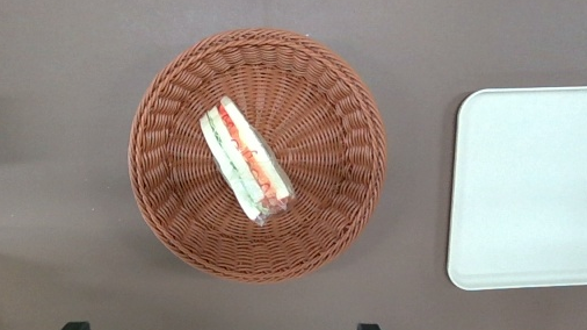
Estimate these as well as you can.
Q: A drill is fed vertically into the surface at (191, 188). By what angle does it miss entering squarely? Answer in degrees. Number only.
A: 0
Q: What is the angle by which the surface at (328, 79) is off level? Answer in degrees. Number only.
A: 65
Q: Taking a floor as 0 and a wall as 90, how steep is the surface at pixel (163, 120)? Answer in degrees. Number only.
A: 60
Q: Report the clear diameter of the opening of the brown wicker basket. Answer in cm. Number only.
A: 27.3
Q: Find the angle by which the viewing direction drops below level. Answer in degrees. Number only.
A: 78
